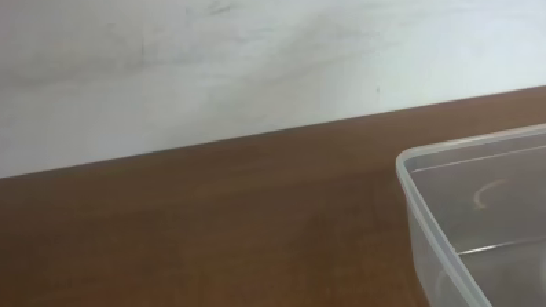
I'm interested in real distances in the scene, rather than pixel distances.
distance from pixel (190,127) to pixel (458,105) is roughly 14.7 inches
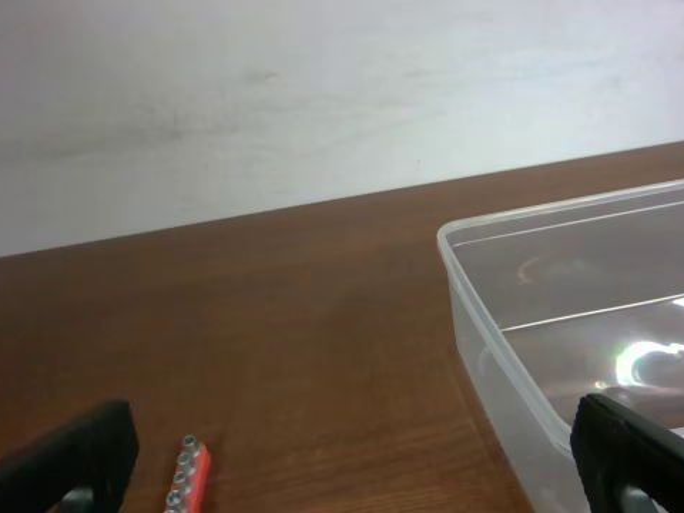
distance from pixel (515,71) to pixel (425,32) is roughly 5.0 inches
